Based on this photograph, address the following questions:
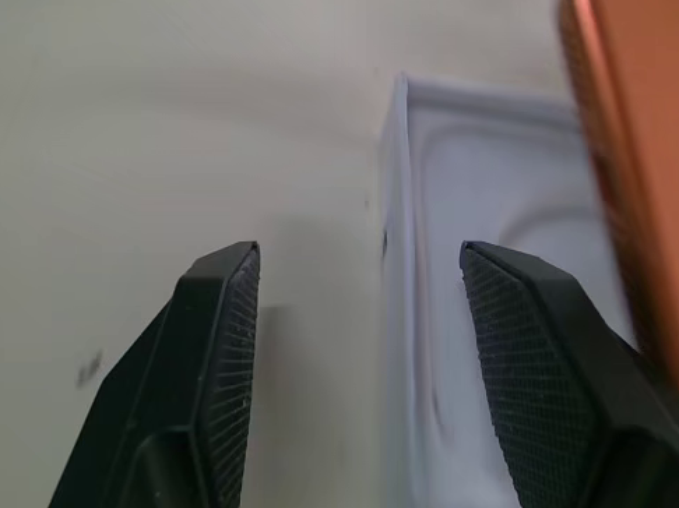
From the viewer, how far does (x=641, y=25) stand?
74 millimetres

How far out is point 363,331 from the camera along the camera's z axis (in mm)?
115

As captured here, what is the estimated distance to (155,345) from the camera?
0.067 meters

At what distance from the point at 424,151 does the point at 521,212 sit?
0.028 meters

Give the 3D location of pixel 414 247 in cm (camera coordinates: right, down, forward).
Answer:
(1.6, -0.2, 12.1)

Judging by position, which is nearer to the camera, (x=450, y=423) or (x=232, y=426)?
(x=232, y=426)

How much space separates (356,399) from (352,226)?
40mm

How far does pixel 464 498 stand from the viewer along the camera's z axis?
101mm

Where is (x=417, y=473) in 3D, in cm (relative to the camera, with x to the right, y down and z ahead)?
(1.4, 4.0, 10.2)

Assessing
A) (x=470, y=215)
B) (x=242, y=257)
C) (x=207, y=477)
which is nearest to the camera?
(x=207, y=477)

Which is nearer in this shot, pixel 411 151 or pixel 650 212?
pixel 650 212

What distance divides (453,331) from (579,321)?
45 mm

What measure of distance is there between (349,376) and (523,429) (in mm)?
40

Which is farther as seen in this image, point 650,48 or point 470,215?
point 470,215

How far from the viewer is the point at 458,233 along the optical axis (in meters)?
0.127

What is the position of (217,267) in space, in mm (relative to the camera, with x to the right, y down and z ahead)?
(-19, 2, 83)

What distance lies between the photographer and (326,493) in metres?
0.099

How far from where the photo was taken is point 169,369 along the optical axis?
0.210 feet

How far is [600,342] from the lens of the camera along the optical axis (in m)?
0.070

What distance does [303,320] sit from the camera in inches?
4.52

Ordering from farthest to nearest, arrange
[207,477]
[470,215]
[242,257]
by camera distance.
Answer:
[470,215] > [242,257] > [207,477]

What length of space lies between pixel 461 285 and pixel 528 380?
47 mm

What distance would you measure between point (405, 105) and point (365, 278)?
0.050 meters
